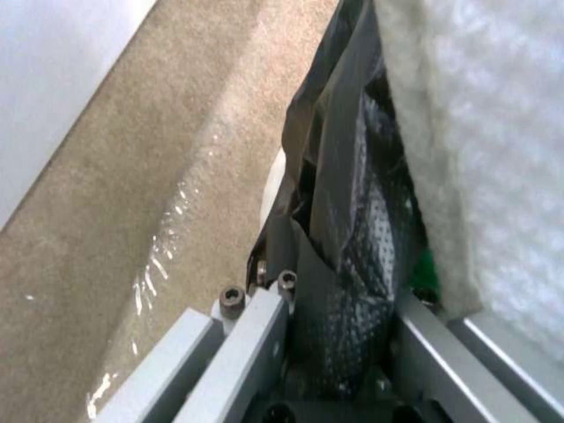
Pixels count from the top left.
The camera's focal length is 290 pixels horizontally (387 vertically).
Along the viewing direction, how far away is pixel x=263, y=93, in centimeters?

The camera is 50.2 centimeters from pixel x=263, y=93.

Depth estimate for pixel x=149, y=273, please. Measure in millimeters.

About 374 millimeters from the camera.

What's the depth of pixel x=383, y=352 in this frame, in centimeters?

Maybe 8.6 centimeters.

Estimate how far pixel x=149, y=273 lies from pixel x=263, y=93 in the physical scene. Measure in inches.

Roughly 11.3 inches.

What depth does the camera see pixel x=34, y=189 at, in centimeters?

Its depth is about 34.2 centimeters.

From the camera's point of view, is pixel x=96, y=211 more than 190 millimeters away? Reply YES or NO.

YES.

